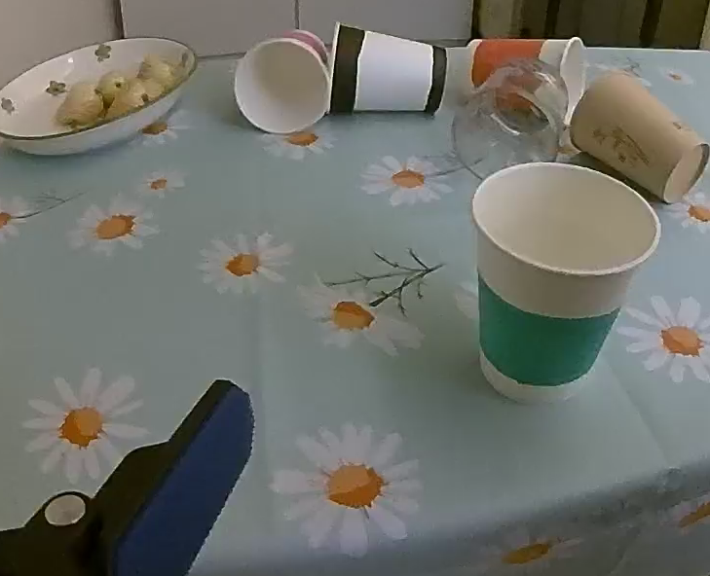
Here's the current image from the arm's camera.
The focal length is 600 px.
In this image, is the black-and-white cup over 700 mm away from the camera? Answer: no
How much is the distance from the white cup @ (282, 83) to the spot at (241, 551)? Reply in plain English. Answer: Estimated: 342 mm.
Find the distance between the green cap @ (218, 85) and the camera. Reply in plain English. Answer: I can't see the green cap here.
Give a pixel on the daisy tablecloth table, and its distance along the optical axis in mm. Answer: (174, 309), 323 mm
